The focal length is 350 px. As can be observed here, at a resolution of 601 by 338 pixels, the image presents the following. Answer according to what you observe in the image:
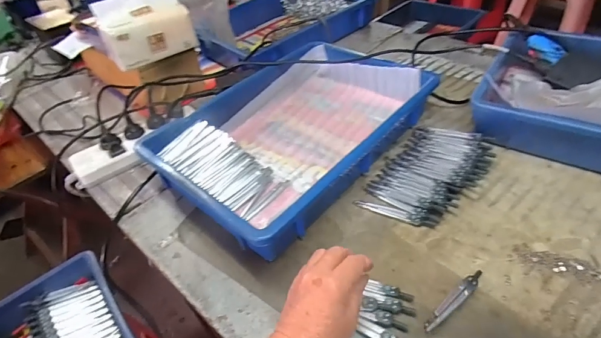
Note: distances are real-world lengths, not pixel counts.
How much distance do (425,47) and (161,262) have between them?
0.694 meters

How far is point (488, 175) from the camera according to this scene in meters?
0.514

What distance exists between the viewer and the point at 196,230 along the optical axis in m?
0.486

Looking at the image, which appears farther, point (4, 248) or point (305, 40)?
point (4, 248)

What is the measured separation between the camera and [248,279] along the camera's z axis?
427 millimetres

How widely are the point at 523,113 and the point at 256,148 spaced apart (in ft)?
1.344

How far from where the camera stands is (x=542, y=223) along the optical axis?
45.0cm

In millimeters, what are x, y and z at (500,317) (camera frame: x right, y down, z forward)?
(210, 156, 367)

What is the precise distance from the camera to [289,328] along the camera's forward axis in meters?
0.296

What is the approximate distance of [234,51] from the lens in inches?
30.60

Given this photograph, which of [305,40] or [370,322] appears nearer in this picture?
[370,322]

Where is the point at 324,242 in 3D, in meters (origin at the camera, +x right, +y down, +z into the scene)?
(0.032, 0.095, 0.454)

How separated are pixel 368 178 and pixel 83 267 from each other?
1.610 feet

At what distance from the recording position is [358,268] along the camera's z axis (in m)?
0.323

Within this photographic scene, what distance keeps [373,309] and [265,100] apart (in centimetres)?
44.6

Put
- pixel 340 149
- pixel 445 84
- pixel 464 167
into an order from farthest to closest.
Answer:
1. pixel 445 84
2. pixel 340 149
3. pixel 464 167

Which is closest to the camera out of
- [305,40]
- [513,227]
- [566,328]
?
[566,328]

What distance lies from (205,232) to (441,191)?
0.328 meters

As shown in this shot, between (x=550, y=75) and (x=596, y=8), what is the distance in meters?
2.032

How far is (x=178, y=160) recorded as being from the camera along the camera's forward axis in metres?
0.508

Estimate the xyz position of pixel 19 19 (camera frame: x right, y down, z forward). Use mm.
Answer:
(-808, -430, 1004)

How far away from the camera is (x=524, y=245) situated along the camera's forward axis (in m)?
0.428

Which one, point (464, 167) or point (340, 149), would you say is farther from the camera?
point (340, 149)
